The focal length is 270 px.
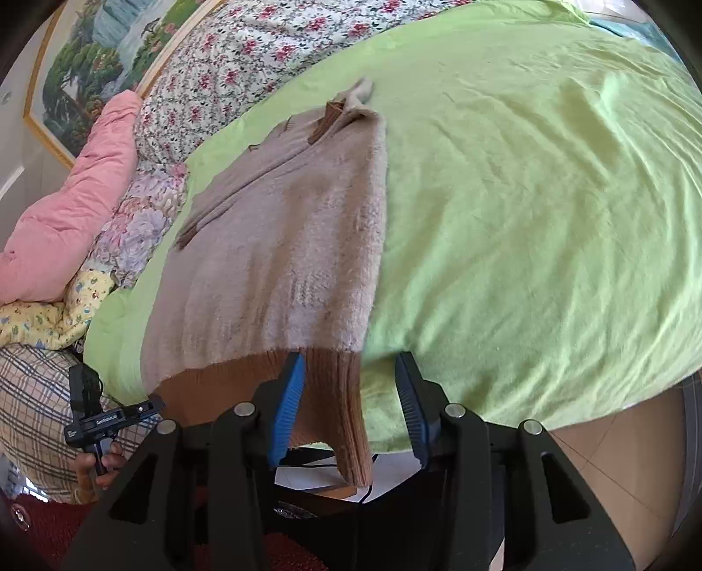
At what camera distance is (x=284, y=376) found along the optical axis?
0.098 metres

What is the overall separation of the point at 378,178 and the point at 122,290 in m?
0.820

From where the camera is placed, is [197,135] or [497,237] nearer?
[497,237]

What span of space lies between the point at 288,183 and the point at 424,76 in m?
0.250

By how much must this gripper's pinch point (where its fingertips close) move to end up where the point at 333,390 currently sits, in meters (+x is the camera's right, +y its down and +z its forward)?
(-0.008, 0.009, -0.011)

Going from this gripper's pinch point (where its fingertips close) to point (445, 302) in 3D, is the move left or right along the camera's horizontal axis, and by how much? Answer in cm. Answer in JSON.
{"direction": "right", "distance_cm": 3.8}

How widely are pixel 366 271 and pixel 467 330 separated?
5.3cm

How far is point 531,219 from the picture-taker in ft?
0.316

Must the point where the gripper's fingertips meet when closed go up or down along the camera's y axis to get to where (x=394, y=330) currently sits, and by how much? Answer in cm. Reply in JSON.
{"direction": "up", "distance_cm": 2.0}

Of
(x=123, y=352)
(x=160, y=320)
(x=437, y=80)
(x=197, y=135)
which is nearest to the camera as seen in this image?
(x=437, y=80)

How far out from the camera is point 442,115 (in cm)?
18.3

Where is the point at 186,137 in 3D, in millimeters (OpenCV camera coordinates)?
(-525, -496, 655)

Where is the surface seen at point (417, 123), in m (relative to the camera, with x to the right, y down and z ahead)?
(0.060, -0.147, 0.201)

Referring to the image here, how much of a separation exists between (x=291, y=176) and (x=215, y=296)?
174 mm

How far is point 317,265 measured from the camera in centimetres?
15.1

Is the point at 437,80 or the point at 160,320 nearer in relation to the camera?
the point at 437,80

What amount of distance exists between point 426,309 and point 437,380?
0.096ft

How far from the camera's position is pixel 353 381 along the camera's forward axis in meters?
0.114

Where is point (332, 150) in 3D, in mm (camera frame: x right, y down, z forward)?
(-18, -152, 267)

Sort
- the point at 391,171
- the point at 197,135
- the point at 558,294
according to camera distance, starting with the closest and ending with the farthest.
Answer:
1. the point at 558,294
2. the point at 391,171
3. the point at 197,135

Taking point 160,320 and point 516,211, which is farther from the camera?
point 160,320

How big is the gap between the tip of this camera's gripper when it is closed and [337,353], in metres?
0.017

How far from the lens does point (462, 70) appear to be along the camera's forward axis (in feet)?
0.763

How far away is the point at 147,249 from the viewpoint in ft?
2.152

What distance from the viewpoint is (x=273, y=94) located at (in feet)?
1.829

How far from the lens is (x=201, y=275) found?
29.5 cm

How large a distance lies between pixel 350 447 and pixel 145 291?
59.6 cm
